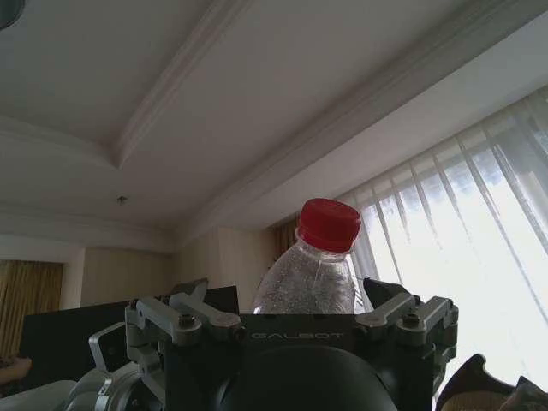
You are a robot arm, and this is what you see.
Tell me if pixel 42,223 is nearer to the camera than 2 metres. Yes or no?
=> No
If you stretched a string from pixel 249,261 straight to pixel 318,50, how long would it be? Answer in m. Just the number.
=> 2.00
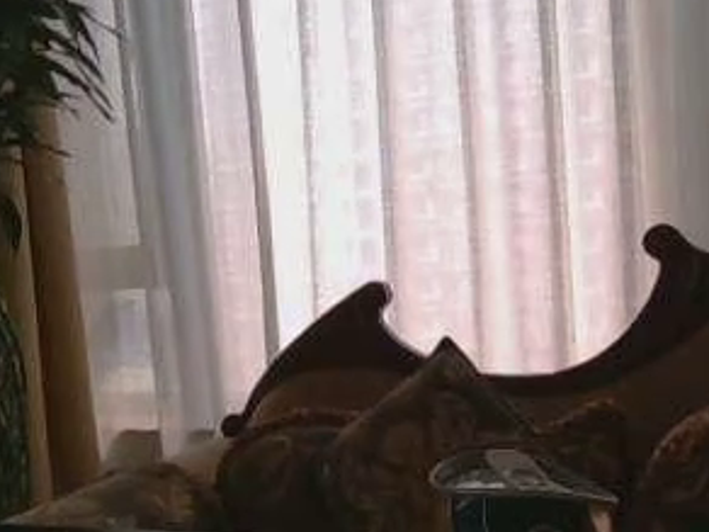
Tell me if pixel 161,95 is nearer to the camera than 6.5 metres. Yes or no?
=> Yes
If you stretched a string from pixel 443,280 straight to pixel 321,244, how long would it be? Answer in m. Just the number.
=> 0.34
